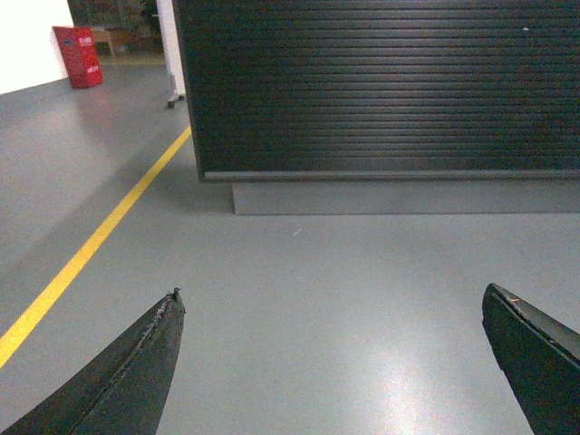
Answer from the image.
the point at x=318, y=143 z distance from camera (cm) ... 114
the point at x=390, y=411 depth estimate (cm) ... 69
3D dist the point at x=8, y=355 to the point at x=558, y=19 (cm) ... 157
